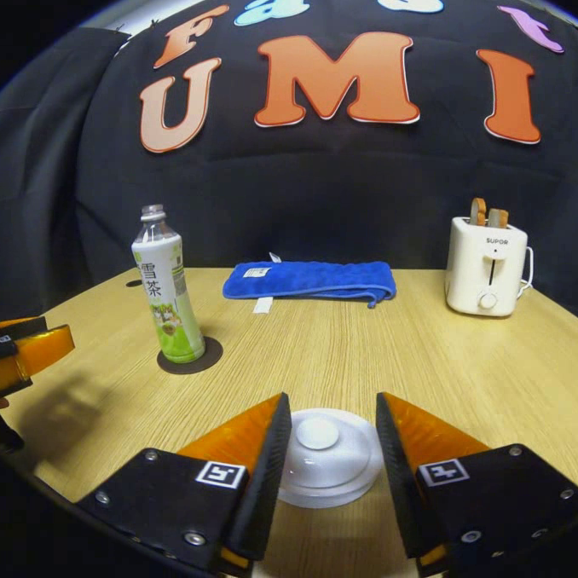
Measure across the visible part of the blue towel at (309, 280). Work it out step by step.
True size ≈ 38.4 cm
Endpoints: (222, 285), (393, 277)
Size in the image = √((393 − 222)² + (285 − 277)²) = 171 px
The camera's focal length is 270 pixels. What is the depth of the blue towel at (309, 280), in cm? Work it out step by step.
Depth = focal length × true size / size in the image = 270 × 38.4 / 171 = 60.6 cm
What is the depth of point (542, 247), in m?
0.621
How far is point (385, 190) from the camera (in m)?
0.618
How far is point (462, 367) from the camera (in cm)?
30.6
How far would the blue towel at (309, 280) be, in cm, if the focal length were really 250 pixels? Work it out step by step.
Depth = focal length × true size / size in the image = 250 × 38.4 / 171 = 56.1 cm
